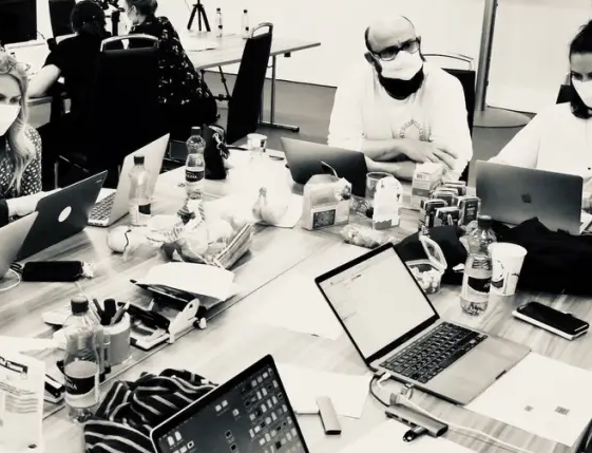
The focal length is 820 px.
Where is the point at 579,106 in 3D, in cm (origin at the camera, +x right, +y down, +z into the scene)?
(105, -45, 310)

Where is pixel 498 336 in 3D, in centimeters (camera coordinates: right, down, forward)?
(50, 27, 204)

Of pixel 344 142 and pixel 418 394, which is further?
pixel 344 142

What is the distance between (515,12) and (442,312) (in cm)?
596

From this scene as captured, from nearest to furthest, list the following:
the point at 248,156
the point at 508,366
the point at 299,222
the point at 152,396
the point at 152,396
the point at 508,366
the point at 299,222
the point at 248,156

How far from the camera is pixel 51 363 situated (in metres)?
1.78

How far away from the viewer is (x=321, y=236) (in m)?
2.69

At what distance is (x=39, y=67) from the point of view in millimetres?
5296

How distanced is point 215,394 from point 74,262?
1.13 metres

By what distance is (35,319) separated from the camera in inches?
78.3

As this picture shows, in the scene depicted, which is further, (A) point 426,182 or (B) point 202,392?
(A) point 426,182

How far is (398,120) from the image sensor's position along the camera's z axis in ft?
11.5

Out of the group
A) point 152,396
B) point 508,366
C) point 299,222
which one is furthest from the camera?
point 299,222

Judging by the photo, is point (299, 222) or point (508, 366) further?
point (299, 222)

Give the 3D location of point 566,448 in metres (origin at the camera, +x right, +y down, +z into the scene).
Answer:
(0.52, 0.43, 1.61)

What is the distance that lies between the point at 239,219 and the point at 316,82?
641cm

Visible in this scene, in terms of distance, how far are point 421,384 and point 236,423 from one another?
600 millimetres

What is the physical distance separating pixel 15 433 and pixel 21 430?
12 mm

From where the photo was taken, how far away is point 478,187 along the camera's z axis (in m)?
2.66

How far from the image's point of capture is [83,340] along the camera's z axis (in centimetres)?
171

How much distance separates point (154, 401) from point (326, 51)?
24.1 ft

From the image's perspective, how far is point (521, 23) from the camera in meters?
7.47

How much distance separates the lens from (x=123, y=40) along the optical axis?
4.69m
